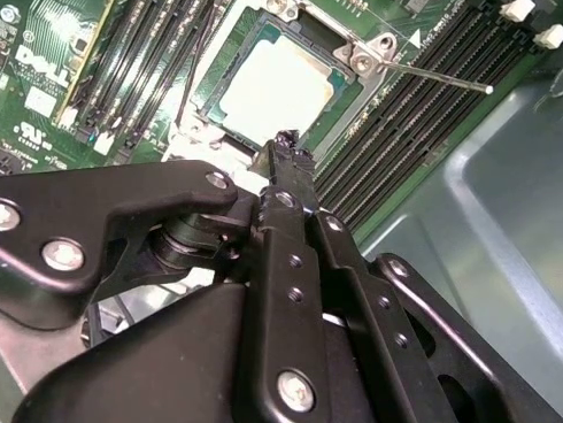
How far does point 271,105 lie from the point of view of this shot? In cm, please. Use a full sentence.
Point 271,105 lies at roughly 21.1 centimeters from the camera.

Could you check which is nearer to the camera, point 135,12 or point 390,353? Use a full sentence.
The nearer to the camera, of point 135,12 and point 390,353, is point 390,353.

What is the true 3D distance from point 39,92 to point 135,12? In cm, please. Use a full sentence.
The direct distance between point 39,92 and point 135,12 works out to 6.6 centimeters.

Point 192,59 — depth? In cm, please. Use a full sentence.
The z-distance from the camera to point 192,59 is 20.5 centimeters.

distance from point 390,353 to point 271,105? In cm, please. Use a full sentence.
Going straight from point 390,353 to point 271,105 covers 15.1 centimeters.

how much further back is point 81,131 compared to point 549,246
In cm, please. Use a full sentence.
The offset in depth of point 81,131 relative to point 549,246 is 3.6 centimeters.

Depth estimate for point 39,92, please. In cm, please. Use a full sentence.
From the lens, point 39,92 is about 21.3 centimeters away.

